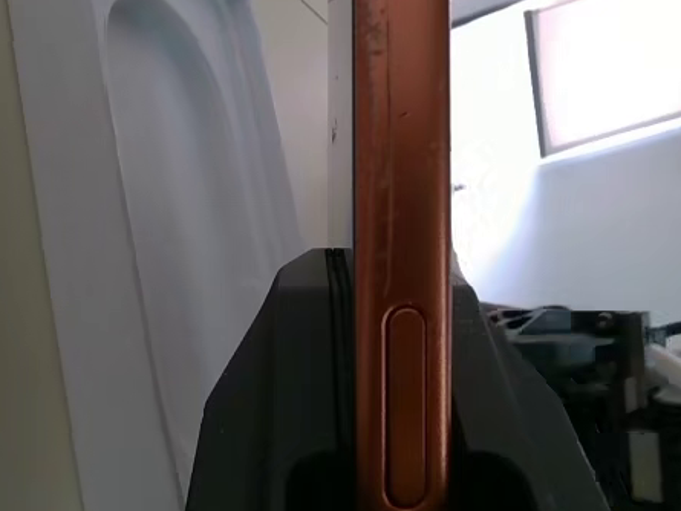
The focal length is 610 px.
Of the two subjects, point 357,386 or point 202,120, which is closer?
point 357,386

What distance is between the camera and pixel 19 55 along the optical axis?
0.141 meters

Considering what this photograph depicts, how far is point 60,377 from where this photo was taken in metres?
0.133

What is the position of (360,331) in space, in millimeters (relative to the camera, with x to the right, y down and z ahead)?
(2, 7, 60)

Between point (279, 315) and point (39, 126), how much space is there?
104 millimetres

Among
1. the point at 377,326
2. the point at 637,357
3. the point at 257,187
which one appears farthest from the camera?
the point at 257,187

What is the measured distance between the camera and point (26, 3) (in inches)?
5.71

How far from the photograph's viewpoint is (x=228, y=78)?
0.844ft

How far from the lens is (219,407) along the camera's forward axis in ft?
0.212

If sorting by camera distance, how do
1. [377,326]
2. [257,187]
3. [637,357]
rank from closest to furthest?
[377,326] < [637,357] < [257,187]

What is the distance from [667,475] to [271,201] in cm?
17.5

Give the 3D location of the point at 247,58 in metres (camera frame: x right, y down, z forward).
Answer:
(-0.044, -0.093, 0.276)

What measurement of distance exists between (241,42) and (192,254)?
12.4cm

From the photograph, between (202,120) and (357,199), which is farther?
(202,120)

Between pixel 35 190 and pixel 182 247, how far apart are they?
2.54 inches

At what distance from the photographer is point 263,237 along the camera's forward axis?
262 mm

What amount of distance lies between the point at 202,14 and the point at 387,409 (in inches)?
9.01

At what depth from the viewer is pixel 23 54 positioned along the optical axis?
142mm

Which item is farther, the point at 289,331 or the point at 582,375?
the point at 582,375

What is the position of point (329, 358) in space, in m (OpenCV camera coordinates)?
(-0.001, 0.011, 0.068)

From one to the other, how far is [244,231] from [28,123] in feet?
0.373

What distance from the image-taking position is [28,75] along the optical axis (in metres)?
0.142

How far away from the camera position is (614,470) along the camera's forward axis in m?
0.179
